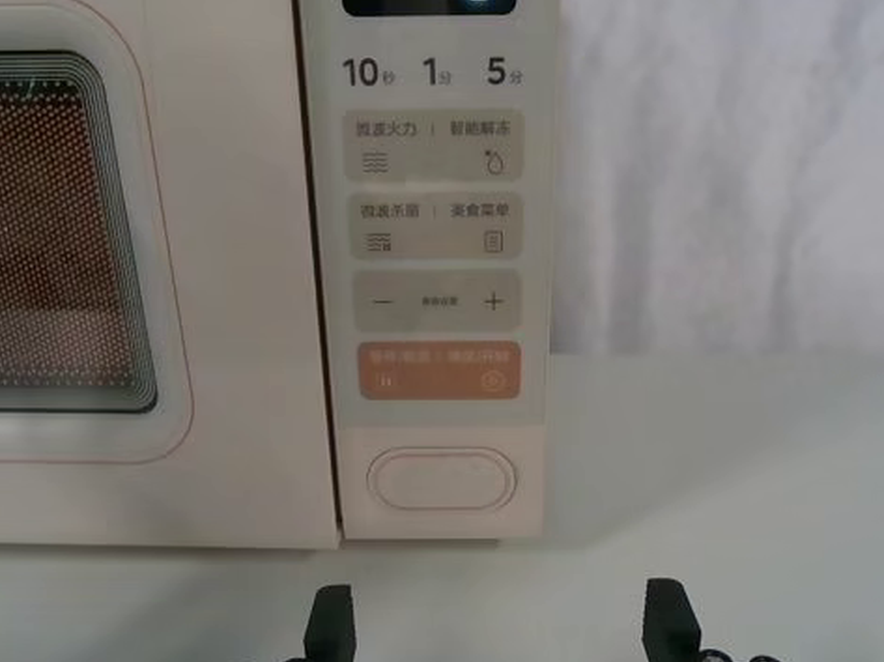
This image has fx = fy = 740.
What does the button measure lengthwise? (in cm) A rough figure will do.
6
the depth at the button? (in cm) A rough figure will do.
29
